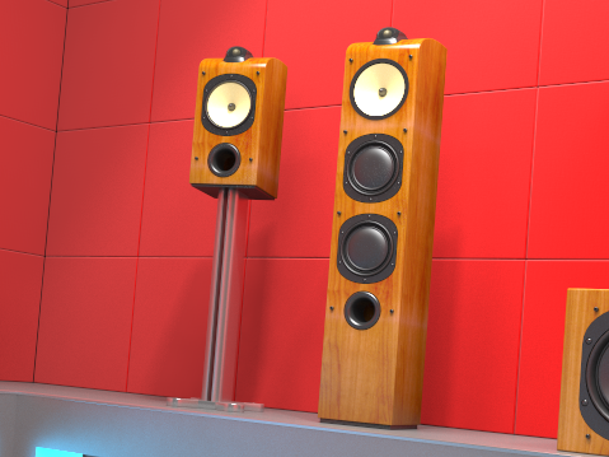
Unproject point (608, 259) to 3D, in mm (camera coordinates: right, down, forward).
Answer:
(825, 86, 3147)

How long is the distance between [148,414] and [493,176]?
124 centimetres

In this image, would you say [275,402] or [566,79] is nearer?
[566,79]

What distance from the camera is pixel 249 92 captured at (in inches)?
128

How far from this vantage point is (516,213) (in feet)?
10.9

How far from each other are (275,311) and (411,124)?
104 centimetres

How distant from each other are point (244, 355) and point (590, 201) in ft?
4.11

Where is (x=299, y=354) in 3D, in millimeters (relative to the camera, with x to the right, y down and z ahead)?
(-17, 410, 3659)

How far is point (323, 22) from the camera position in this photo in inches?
150

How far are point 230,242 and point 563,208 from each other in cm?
94

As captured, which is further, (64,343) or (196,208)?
(64,343)

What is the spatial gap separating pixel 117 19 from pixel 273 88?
1.25m

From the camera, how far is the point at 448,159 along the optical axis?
3.47 metres

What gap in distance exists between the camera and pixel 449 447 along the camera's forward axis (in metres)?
2.46

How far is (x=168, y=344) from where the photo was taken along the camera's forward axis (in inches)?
157

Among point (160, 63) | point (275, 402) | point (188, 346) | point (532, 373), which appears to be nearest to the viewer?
point (532, 373)

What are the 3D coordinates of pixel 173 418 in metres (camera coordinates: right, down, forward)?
(-0.34, 0.49, 2.90)

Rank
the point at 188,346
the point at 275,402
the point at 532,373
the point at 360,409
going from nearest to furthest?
the point at 360,409
the point at 532,373
the point at 275,402
the point at 188,346

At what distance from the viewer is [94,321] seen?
13.8ft

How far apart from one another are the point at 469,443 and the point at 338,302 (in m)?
0.64

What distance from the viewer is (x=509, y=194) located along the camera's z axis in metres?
3.34

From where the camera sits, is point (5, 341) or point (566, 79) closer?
point (566, 79)

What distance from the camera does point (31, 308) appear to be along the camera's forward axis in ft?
14.2
